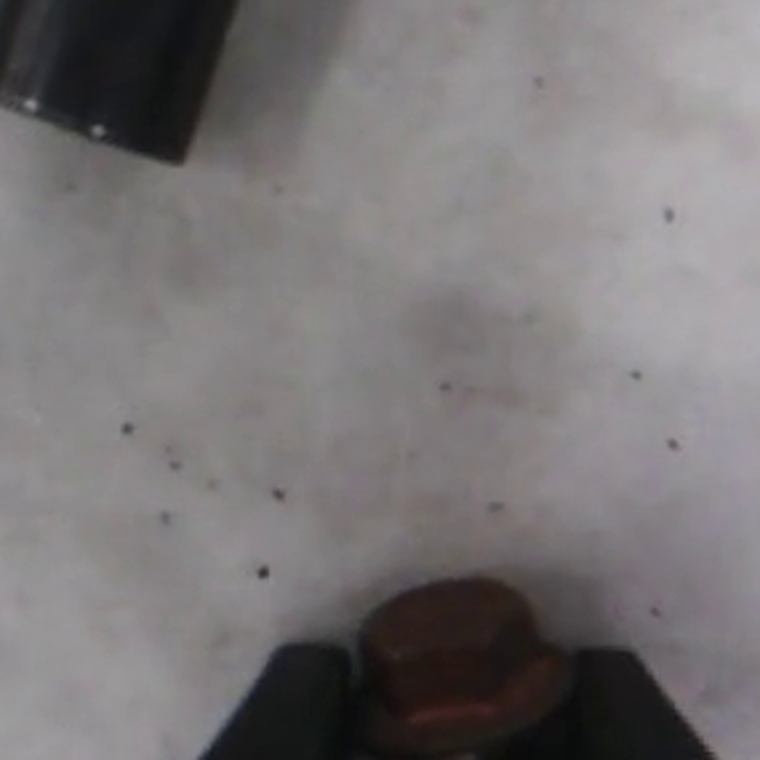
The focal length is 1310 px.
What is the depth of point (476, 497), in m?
0.12
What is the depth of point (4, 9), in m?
0.10
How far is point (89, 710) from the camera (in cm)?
11.8
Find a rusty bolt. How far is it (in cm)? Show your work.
Pixel: (465, 676)
Opposite edges: (364, 672), (572, 667)
Size in the image = sqrt((572 - 364)**2 + (672 - 667)**2) = 208 px
Physical size ~ 1.7 cm
Depth = focal length * physical size / size in the image = 1310 * 1.7 / 208 = 10.7 cm
